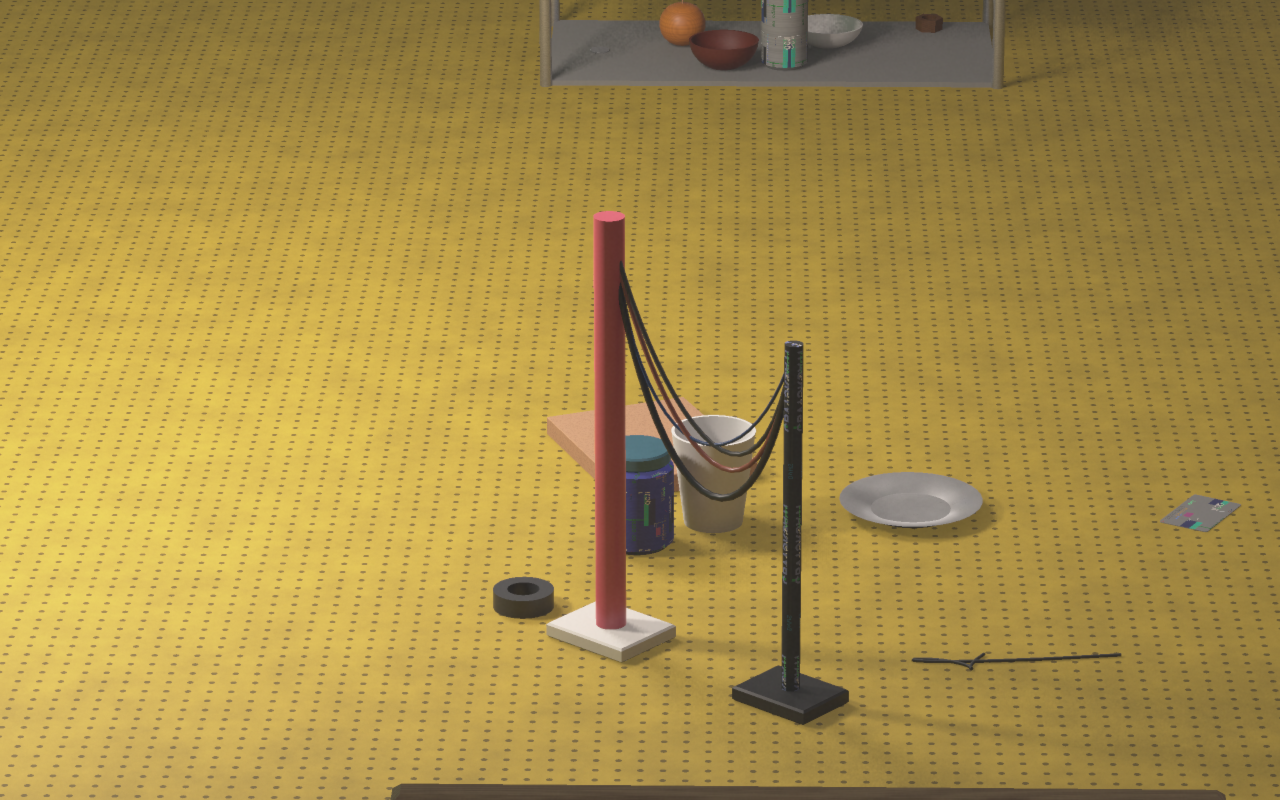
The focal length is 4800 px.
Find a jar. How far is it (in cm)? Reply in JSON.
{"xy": [648, 495], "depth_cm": 483.1}
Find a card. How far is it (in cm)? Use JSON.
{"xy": [1200, 513], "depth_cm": 495.7}
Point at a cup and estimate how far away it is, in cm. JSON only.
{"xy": [712, 478], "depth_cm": 488.3}
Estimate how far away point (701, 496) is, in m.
4.895
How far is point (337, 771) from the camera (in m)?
4.392
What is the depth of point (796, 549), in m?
4.465
